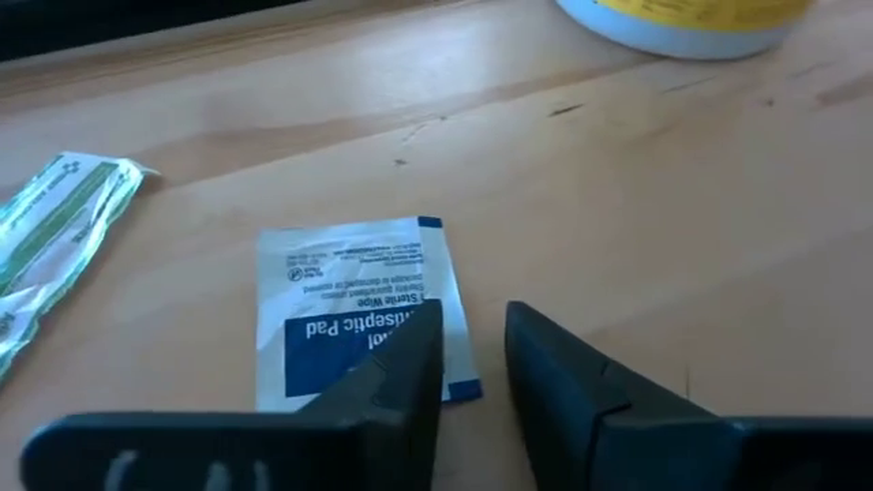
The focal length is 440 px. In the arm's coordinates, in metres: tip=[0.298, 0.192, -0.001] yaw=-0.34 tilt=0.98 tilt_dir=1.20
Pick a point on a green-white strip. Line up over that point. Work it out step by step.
Green-white strip: at (52, 228)
Spot straight below the gripper: (478, 334)
Error right in the picture ≈ -0.123 m
Error up in the picture ≈ 0.030 m
Picture right, in the arm's axes = (cos(yaw), sin(yaw)) = (cos(-0.34), sin(-0.34)) = (0.943, -0.333)
Picture up, in the arm's axes = (-sin(yaw), cos(yaw)) = (0.333, 0.943)
Move = error right × picture right + error up × picture up = -0.123 × (0.943, -0.333) + 0.030 × (0.333, 0.943) = (-0.106, 0.069) m
Goal = tip + move = (0.298, 0.192) + (-0.106, 0.069) = (0.192, 0.261) m
Length of the move = √((-0.106)² + 0.069²) = 0.126 m
Lined up already (within 0.02 m)? 0.126 ≥ 0.02, so no
